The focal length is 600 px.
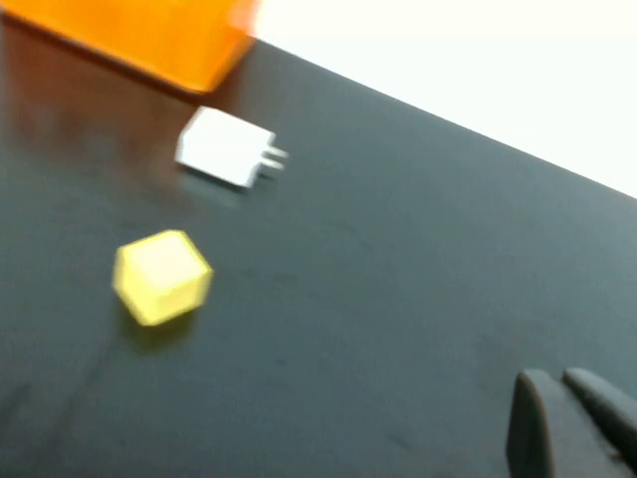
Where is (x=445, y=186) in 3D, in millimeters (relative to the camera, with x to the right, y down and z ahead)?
(117, -59, 548)

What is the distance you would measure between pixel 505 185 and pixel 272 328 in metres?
0.303

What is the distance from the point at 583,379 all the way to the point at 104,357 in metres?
0.287

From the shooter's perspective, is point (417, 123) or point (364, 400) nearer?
point (364, 400)

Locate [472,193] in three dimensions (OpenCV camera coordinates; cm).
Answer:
(14.2, -5.4, 55.4)

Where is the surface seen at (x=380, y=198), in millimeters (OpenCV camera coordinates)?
(54, -45, 509)

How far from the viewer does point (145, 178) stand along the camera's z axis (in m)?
0.438

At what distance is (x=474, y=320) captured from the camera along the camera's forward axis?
0.451 m

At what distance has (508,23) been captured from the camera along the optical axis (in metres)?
0.557

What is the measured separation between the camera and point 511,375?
428mm

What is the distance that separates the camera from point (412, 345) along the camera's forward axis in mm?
416

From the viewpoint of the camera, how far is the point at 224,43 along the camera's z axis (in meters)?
0.506

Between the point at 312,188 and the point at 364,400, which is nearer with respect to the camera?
the point at 364,400

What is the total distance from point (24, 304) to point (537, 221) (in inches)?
16.89

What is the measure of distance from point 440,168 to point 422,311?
0.581 feet

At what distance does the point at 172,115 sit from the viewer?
493mm

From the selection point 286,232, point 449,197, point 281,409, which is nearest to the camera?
point 281,409

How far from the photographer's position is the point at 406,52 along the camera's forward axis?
602mm

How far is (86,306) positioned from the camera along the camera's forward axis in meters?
0.356

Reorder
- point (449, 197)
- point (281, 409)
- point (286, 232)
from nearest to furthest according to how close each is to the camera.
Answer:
point (281, 409), point (286, 232), point (449, 197)

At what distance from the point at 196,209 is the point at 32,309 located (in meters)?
0.132

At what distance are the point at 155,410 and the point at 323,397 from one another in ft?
0.327

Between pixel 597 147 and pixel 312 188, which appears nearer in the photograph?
pixel 312 188
